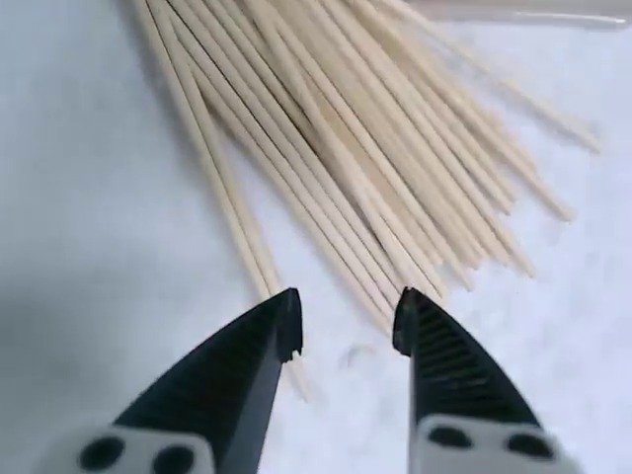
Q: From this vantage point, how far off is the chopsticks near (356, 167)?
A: 19.4 centimeters.
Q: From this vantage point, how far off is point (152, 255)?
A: 18.9 centimeters.
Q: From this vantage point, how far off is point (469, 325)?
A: 21.6 centimeters.
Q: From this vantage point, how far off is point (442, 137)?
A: 20.0 centimeters.
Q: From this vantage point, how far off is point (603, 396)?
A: 23.1 centimeters.
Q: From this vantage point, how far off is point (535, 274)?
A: 21.8 centimeters.
